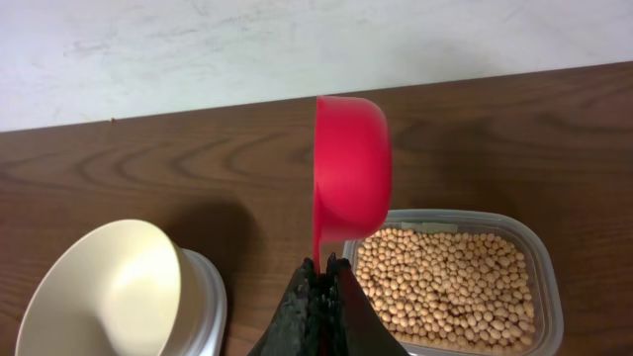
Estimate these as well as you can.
1. Estimate the camera's range to the spot at pixel (89, 338). (Unit: mm)
I'd estimate 331 millimeters.
2. Please estimate how far the spot at pixel (240, 83) lies from the spot at pixel (405, 138). (Unit: mm)
Roughly 248 millimeters in a straight line.
3. What's farther from the viewpoint: the spot at pixel (240, 83) or the spot at pixel (405, 138)?
The spot at pixel (240, 83) lies farther out.
4. I'd like to know the distance between the spot at pixel (51, 68) and the spot at pixel (90, 283). (Unit: mm)
~340 millimeters
